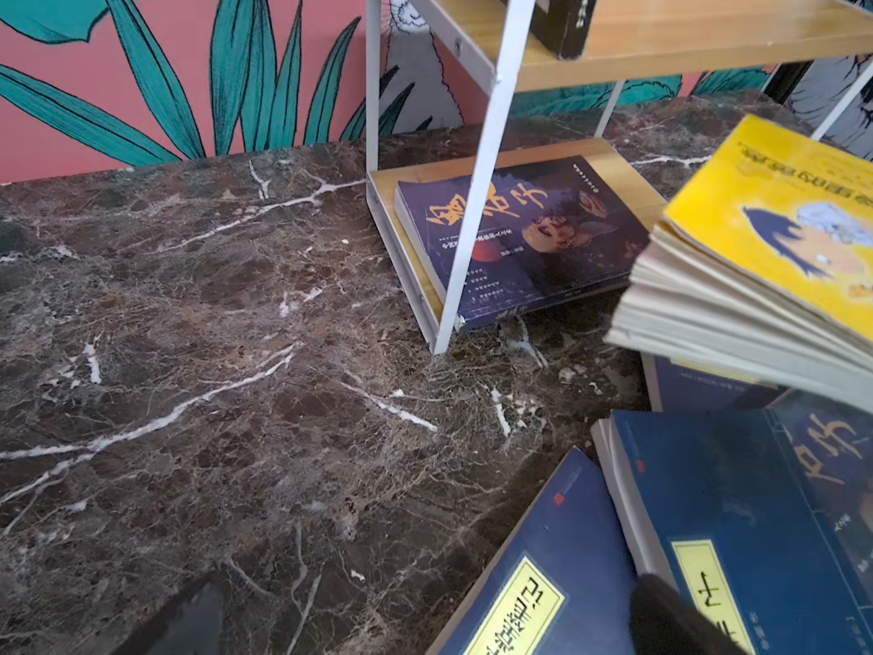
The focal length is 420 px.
Listing them right to left as the camera sees them, which should I name first, the yellow book at <803, 254> or the labelled navy book at <560, 238>?

The yellow book

When the labelled navy book at <560, 238> is spotted after the yellow book at <803, 254> during a straight side-to-side glance across the photo, toward which side, right or left, is the glance moving?

Left

